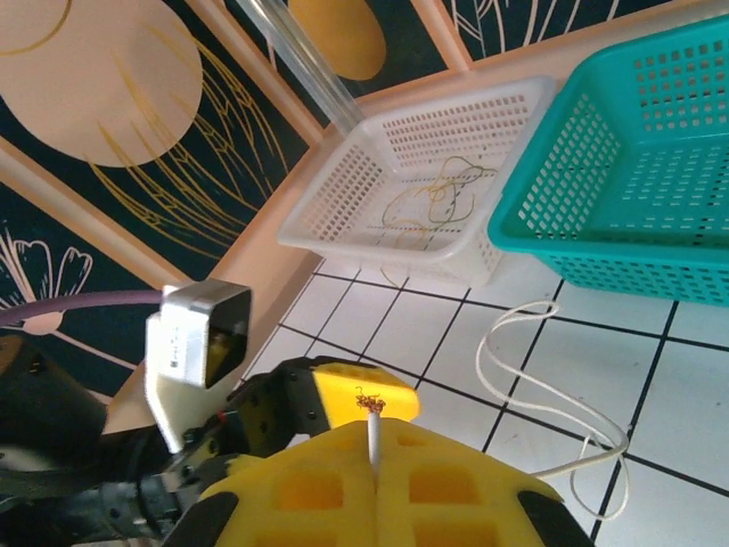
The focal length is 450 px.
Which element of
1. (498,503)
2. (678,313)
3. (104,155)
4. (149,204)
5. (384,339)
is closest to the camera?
(498,503)

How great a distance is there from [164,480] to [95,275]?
0.513m

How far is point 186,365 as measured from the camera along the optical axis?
197mm

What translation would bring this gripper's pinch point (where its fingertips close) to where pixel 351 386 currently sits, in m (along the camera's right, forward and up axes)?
(-0.009, 0.158, -0.026)

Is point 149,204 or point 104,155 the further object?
point 149,204

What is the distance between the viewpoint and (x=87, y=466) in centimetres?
21.4

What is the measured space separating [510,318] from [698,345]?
0.158 metres

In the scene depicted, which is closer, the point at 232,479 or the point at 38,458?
the point at 232,479

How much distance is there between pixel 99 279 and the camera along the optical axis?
614 millimetres

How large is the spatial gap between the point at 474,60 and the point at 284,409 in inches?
21.19

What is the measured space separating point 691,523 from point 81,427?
356 mm

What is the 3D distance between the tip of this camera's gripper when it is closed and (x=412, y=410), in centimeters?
16.1

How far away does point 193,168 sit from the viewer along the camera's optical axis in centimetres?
67.8

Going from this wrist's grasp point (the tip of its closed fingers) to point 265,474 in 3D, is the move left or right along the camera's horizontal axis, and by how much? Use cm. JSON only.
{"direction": "left", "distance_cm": 1.7}

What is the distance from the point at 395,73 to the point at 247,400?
61.2 centimetres

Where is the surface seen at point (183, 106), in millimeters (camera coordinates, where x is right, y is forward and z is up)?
(-266, 660, 253)

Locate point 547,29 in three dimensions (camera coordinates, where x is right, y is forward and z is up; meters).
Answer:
(0.211, 0.513, 0.286)

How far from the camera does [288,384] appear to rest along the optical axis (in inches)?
10.39

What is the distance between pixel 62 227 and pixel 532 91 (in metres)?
0.605

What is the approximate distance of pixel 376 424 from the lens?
3.28 inches

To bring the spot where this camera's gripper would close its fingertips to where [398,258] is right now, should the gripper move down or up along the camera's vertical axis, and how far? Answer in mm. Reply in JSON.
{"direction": "up", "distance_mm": 54}

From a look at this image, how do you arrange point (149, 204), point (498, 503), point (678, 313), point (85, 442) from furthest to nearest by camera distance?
point (149, 204)
point (678, 313)
point (85, 442)
point (498, 503)

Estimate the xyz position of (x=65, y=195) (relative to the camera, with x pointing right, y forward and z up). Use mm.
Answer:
(-388, 579, 107)

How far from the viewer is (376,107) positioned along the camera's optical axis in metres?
0.783

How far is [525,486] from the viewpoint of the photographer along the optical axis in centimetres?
6.4

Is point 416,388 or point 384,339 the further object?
point 384,339

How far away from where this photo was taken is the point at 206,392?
0.728 feet
